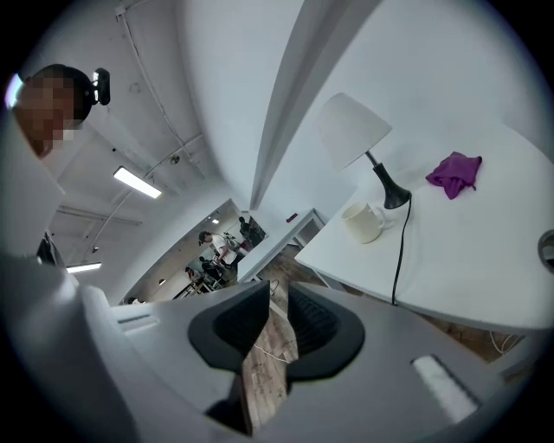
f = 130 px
Prompt: How far does the camera sit from the surface at [289, 168]?
1. 11.0 inches
2. 5.4 inches
3. 46.3 inches
4. 22.6 inches
Response: 3. 46.3 inches

Prompt: Tell me: the surface at [196, 199] or the surface at [222, 219], which is nearer the camera?
1. the surface at [196, 199]
2. the surface at [222, 219]
Response: 1. the surface at [196, 199]

Prompt: From the camera, how far is the surface at [392, 189]?
1. 12.4 inches
2. 6.7 inches
Response: 1. 12.4 inches

Prompt: Which is closer to the camera if you compare the surface at [265, 170] and the surface at [325, 228]?
1. the surface at [325, 228]
2. the surface at [265, 170]
Response: 1. the surface at [325, 228]

Prompt: What is the depth value of the surface at [318, 130]?
1. 8.8 inches
2. 13.3 inches
Response: 2. 13.3 inches

